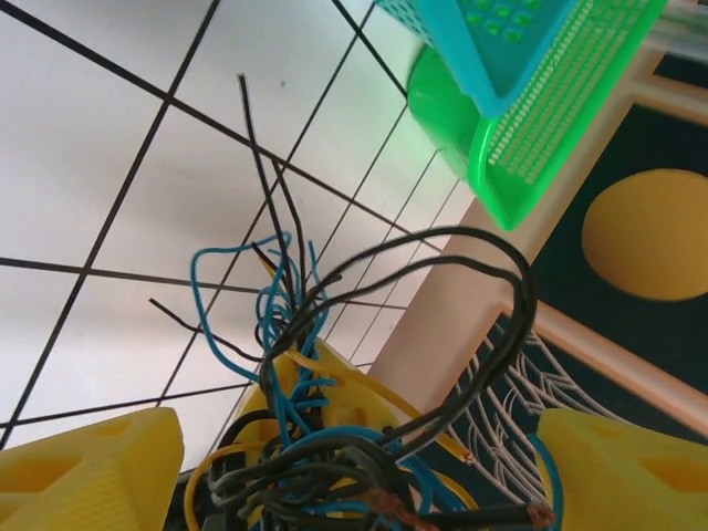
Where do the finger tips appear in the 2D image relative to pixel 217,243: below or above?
below

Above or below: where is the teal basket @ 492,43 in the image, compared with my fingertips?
above

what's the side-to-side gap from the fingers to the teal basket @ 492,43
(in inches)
3.3 inches to the right

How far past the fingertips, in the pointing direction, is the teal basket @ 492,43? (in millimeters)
approx. 233 millimeters

